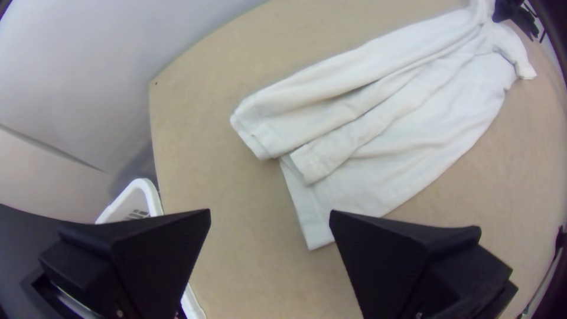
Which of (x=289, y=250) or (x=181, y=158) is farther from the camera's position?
(x=181, y=158)

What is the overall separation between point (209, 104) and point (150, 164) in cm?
50.2

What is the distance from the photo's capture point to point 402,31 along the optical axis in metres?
0.202

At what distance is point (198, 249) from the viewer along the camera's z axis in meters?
0.090

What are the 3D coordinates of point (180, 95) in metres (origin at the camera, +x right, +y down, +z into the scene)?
(-0.159, -0.121, 0.326)

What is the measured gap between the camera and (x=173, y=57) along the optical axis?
1.240 ft

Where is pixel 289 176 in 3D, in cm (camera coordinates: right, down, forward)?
(2.2, 1.4, 22.0)

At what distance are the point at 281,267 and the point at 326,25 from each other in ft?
1.145

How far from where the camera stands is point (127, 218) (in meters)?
0.347

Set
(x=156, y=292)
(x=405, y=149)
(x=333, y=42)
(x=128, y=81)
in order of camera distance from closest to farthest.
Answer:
(x=156, y=292) < (x=405, y=149) < (x=333, y=42) < (x=128, y=81)

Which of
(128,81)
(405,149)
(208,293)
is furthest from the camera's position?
(128,81)

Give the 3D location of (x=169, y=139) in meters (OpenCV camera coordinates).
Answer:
(-0.164, -0.040, 0.305)

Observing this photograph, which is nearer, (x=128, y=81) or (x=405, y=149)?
(x=405, y=149)

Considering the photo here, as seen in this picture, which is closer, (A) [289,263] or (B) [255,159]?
(A) [289,263]

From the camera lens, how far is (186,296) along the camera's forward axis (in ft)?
0.698

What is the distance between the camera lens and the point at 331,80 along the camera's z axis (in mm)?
197

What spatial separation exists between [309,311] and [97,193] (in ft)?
2.952

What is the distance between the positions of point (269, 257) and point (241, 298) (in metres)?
0.063

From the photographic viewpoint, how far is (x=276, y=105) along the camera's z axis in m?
0.202

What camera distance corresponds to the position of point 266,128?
0.209m

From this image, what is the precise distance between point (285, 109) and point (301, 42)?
0.146m

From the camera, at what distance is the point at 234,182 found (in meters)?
0.241

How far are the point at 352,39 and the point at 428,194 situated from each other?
231mm
